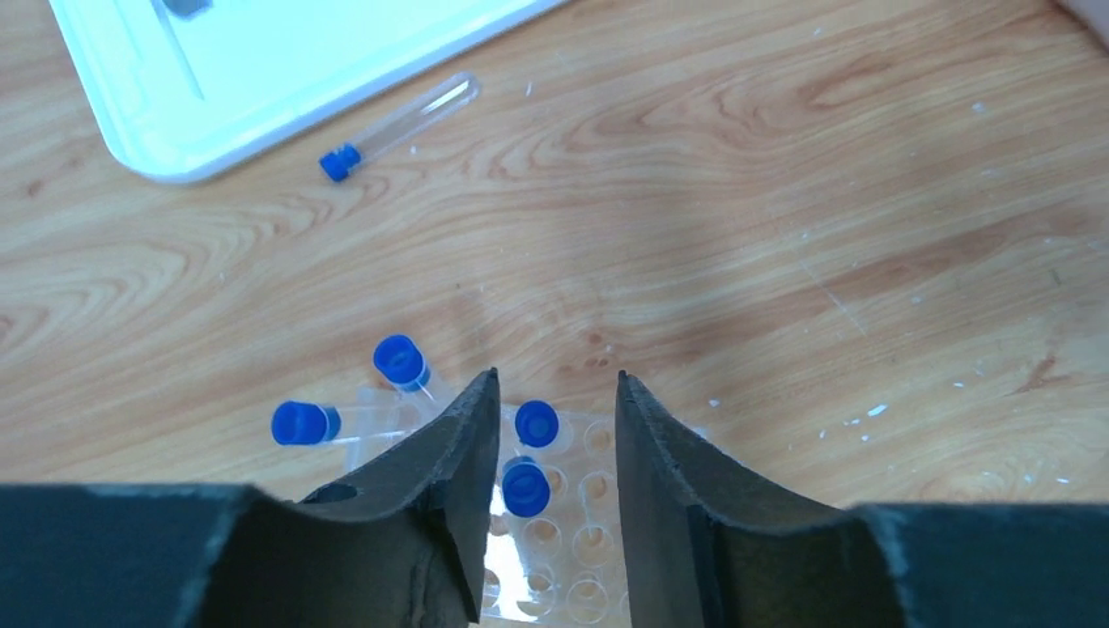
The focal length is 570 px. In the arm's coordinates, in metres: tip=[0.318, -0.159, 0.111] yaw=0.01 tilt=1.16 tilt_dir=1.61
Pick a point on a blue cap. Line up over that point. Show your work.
Blue cap: at (306, 421)
Where the gripper would land: (569, 420)
Error right in the picture ≈ -0.073 m
Error up in the picture ≈ -0.009 m
Picture right, in the arm's axes = (cos(yaw), sin(yaw)) = (cos(0.01), sin(0.01)) = (1.000, 0.010)
Picture up, in the arm's axes = (-sin(yaw), cos(yaw)) = (-0.010, 1.000)
Move = error right * picture right + error up * picture up = -0.073 * (1.000, 0.010) + (-0.009) * (-0.010, 1.000) = (-0.073, -0.010) m
Target = tip + move = (0.318, -0.159) + (-0.073, -0.010) = (0.245, -0.169) m
Length of the move = sqrt((-0.073)^2 + (-0.010)^2) = 0.074 m
Lined up to begin with (within 0.02 m)? 0.074 >= 0.02, so no
